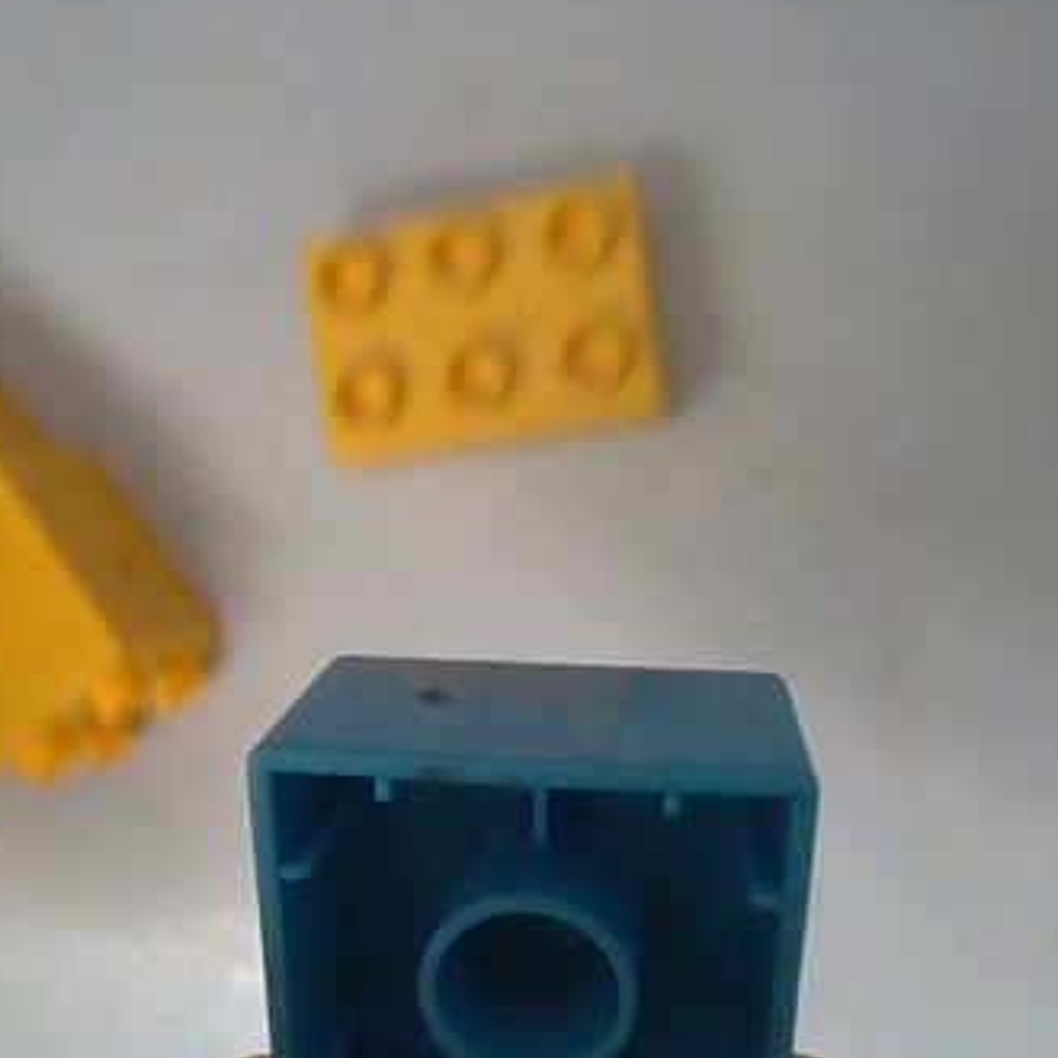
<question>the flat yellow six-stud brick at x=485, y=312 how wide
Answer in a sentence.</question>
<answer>The real-world width of the flat yellow six-stud brick at x=485, y=312 is close to 3.3 cm.</answer>
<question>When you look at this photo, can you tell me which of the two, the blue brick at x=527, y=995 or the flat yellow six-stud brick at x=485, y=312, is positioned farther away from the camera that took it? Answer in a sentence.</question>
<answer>Of the two, the blue brick at x=527, y=995 and the flat yellow six-stud brick at x=485, y=312, the farther is the flat yellow six-stud brick.</answer>
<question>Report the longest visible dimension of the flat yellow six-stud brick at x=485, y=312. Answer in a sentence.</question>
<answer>The physical length of the flat yellow six-stud brick at x=485, y=312 comes to roughly 4.8 cm.</answer>
